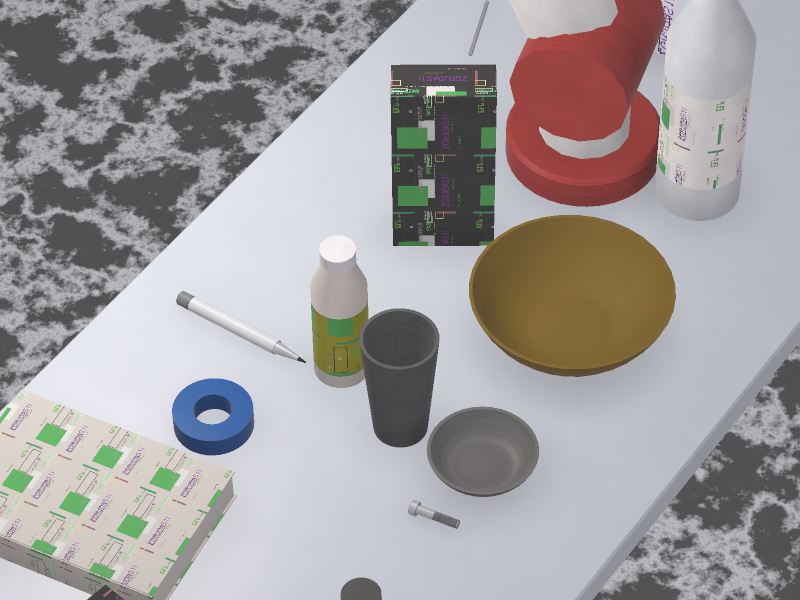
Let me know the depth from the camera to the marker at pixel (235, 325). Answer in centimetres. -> 256 centimeters
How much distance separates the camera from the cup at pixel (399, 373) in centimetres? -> 239 centimeters
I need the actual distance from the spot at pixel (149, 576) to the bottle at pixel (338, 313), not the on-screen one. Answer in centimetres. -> 27 centimeters
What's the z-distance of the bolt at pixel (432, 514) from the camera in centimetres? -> 242 centimeters
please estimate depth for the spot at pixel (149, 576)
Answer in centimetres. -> 236 centimeters
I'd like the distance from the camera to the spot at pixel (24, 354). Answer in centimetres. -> 335 centimeters
